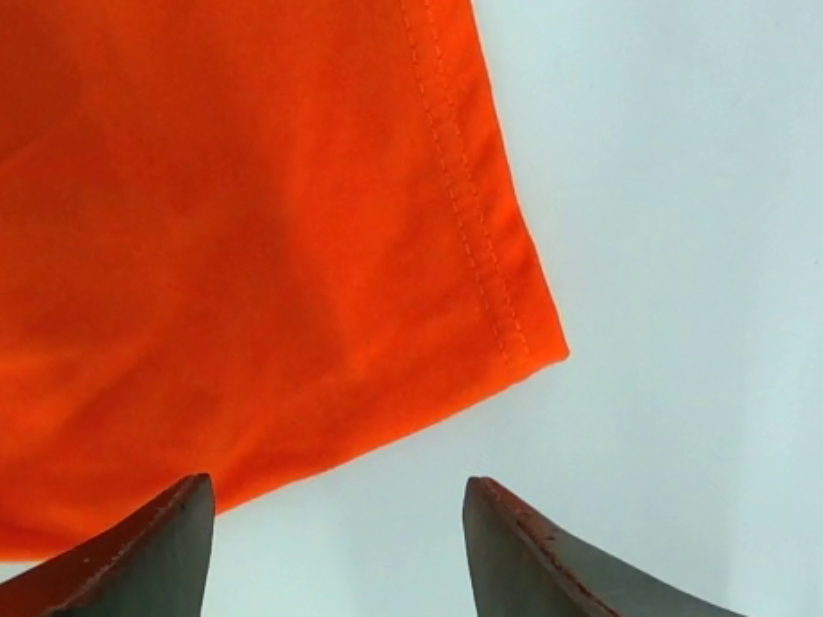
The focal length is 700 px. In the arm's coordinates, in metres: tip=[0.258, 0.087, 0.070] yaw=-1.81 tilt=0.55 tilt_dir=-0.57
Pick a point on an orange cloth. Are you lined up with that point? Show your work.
Orange cloth: pixel (110, 237)
Going straight down, the gripper lands at: (301, 399)
Gap right in the image ≈ -0.047 m
Gap up in the image ≈ 0.047 m
Image right, in the arm's axes = (cos(yaw), sin(yaw)) = (cos(-1.81), sin(-1.81)) = (-0.237, -0.972)
Image up, in the arm's axes = (-sin(yaw), cos(yaw)) = (0.972, -0.237)
Move = gap right × image right + gap up × image up = -0.047 × (-0.237, -0.972) + 0.047 × (0.972, -0.237) = (0.057, 0.035) m
Target = tip + move = (0.258, 0.087) + (0.057, 0.035) = (0.315, 0.122) m
Length of the move = √(0.057² + 0.035²) = 0.067 m
Lined up (within 0.02 m)? 0.067 ≥ 0.02, so no
